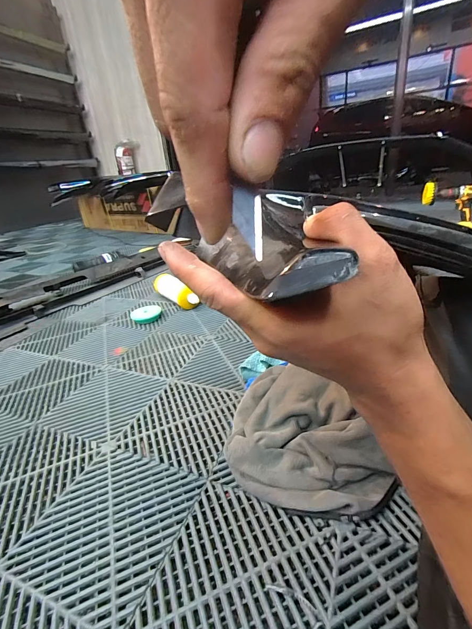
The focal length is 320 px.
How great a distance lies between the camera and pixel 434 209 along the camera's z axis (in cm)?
136.0

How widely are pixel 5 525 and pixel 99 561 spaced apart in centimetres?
16.6

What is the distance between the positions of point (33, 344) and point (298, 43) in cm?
108.6

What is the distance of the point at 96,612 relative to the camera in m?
0.35

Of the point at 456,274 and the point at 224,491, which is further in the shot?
the point at 456,274

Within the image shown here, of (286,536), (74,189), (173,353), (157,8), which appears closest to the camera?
(157,8)

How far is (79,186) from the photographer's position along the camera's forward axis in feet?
7.15

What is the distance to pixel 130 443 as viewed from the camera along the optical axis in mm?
570

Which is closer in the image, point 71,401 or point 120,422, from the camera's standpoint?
point 120,422

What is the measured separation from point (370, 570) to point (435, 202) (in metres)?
1.44

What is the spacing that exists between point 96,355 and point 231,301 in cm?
79.2

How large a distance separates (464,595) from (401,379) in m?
0.12

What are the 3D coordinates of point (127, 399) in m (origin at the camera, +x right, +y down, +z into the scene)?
(-0.233, 0.183, 0.688)

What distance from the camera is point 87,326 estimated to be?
3.356 feet

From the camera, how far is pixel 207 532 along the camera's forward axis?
1.392 ft

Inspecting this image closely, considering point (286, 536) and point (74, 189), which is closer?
point (286, 536)

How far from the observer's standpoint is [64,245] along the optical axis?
2174 mm

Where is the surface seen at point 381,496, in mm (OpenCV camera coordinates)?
(196, 246, 431)

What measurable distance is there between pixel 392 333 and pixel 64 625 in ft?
1.51

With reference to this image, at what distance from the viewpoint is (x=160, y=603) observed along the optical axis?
0.36m

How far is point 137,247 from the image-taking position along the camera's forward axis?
194.7 centimetres

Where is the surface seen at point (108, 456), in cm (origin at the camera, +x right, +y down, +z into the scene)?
(-21.7, 24.2, 54.6)

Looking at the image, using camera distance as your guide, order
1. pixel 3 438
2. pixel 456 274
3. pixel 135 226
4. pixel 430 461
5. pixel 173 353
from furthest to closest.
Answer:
pixel 135 226
pixel 173 353
pixel 3 438
pixel 456 274
pixel 430 461
